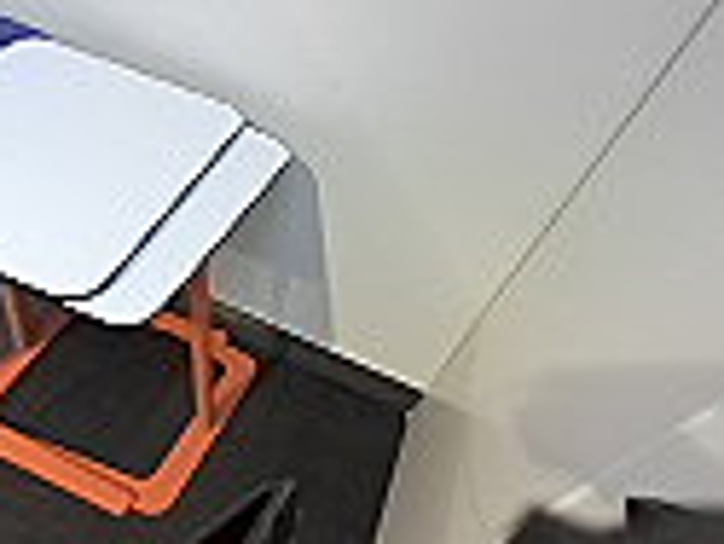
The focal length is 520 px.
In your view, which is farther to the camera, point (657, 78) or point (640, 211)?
point (657, 78)

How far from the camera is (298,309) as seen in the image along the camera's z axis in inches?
48.98

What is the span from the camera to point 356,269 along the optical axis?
1.12m

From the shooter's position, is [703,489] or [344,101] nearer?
[703,489]

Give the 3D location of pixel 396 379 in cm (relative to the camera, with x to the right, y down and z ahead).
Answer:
(8.7, 26.7, 128.4)

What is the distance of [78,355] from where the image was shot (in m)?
1.15

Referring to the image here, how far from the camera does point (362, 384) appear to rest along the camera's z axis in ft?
4.27

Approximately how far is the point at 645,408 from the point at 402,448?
0.86m

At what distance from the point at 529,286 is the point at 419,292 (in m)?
0.28

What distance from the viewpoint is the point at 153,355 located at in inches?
47.30

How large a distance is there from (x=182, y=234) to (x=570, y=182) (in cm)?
62.4

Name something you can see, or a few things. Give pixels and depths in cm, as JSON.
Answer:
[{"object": "white wardrobe panel", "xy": [529, 188], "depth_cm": 90.1}, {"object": "white side table", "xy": [66, 188], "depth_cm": 70.4}]

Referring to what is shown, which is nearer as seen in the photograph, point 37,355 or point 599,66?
point 599,66

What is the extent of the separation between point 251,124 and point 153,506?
29.85 inches

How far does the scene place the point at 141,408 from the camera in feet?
3.64

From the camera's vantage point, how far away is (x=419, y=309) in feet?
3.72

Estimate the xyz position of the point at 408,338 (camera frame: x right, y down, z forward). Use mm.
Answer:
(107, 154, 1195)

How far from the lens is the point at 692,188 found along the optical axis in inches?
20.61
